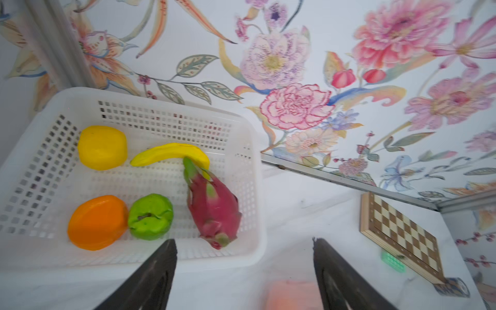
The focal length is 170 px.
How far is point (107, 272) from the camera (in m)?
0.202
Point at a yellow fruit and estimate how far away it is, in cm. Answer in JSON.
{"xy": [102, 145], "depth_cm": 29.0}
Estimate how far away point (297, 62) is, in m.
0.308
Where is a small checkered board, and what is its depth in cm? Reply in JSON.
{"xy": [386, 226], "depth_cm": 47.6}
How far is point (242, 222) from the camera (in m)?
0.326
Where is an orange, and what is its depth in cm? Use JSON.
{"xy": [99, 220], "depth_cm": 25.3}
